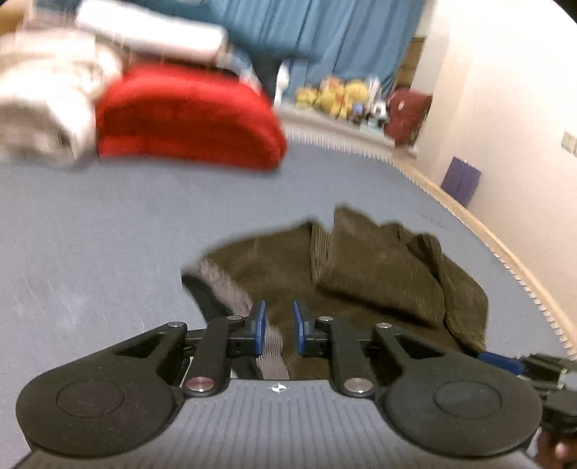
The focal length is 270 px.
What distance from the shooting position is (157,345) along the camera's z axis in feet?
0.272

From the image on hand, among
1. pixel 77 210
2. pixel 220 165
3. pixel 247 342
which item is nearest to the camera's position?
pixel 247 342

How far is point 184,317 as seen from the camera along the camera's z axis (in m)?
0.343

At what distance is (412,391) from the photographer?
0.179 feet

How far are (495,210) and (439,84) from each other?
782mm

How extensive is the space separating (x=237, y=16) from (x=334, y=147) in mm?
1083

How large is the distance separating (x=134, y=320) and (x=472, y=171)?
5.050 feet

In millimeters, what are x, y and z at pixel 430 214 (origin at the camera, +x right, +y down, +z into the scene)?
(585, -110, 943)

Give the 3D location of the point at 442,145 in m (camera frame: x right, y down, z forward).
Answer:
(1.008, -0.605, 1.392)

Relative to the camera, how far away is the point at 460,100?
1231 mm

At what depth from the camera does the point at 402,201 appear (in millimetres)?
968

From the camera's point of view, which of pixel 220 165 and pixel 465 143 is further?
pixel 465 143

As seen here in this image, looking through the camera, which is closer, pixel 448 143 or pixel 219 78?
pixel 219 78

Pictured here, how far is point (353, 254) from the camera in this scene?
50.2 cm

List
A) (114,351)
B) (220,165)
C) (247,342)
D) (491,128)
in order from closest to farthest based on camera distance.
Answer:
(114,351)
(247,342)
(220,165)
(491,128)

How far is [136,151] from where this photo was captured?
65.8 centimetres

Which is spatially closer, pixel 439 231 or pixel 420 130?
pixel 439 231

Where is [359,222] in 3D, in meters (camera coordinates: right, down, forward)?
(0.190, -0.050, 0.637)

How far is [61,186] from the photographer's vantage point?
49.4cm

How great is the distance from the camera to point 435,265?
0.488 m

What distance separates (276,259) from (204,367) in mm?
408

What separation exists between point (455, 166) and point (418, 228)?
72.2cm

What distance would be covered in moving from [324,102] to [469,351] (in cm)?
137.6
